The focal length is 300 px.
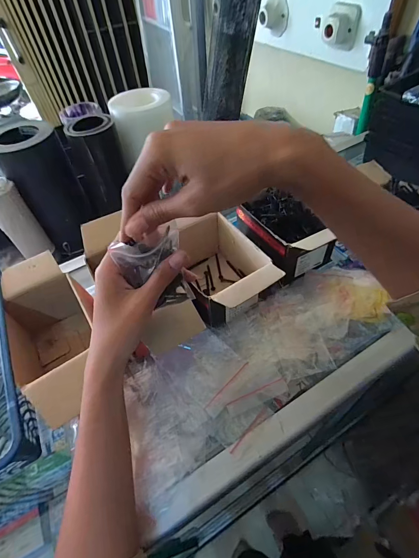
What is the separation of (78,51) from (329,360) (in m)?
2.35

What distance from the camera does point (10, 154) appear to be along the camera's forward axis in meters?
1.04

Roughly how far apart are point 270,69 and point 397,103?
88.5cm

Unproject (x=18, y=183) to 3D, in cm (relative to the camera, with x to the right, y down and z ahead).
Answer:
(-70.0, -35.1, 108.8)

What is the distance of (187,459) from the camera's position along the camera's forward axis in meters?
0.29

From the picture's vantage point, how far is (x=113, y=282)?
0.25m

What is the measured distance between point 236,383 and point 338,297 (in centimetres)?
17.0

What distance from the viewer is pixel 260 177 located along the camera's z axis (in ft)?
0.56

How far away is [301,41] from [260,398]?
1096 millimetres

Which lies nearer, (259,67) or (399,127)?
(399,127)

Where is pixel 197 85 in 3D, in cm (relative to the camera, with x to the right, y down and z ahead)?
(-6.1, -94.7, 145.3)

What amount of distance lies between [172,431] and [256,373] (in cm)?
10.8

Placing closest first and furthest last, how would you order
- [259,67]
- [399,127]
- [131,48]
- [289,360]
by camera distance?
[289,360] → [399,127] → [259,67] → [131,48]

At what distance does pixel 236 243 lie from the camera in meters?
0.40

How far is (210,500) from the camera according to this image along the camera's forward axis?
277 millimetres

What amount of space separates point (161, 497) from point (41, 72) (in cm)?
230.7

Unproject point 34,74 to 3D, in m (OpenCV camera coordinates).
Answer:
(-1.048, -1.225, 1.785)

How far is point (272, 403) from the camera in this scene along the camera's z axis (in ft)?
1.06

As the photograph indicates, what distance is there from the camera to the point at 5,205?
3.390ft

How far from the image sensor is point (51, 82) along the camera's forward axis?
1.85 metres

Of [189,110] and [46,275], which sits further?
[189,110]

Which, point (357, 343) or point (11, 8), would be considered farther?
point (11, 8)

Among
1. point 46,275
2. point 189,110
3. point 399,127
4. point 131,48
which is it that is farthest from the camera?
point 131,48
